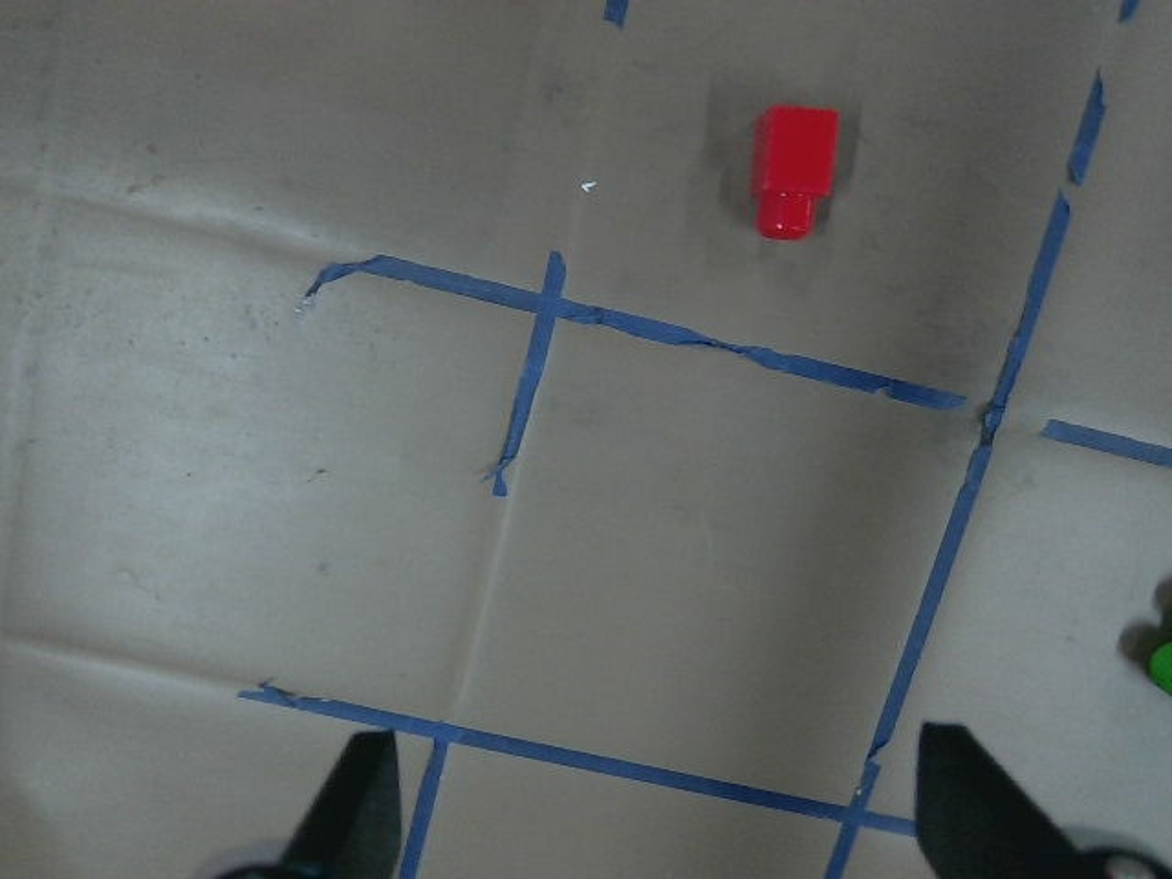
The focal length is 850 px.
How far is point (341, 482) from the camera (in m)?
0.442
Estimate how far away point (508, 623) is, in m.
0.460
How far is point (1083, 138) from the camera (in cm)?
41.5
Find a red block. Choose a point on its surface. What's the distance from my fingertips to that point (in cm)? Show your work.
Where the fingertips would meet: pixel (652, 746), depth ≈ 16.0 cm
Red block: pixel (795, 136), depth ≈ 38.1 cm
Forward = object depth − fingertip depth = 38.1 − 16.0 = 22.1 cm
Right of the fingertips ≈ 8.0 cm
Down from the fingertips ≈ -19.3 cm
Distance = √(forward² + right² + down²) = √(22.1² + 8.0² + (-19.3)²) = 30.4 cm
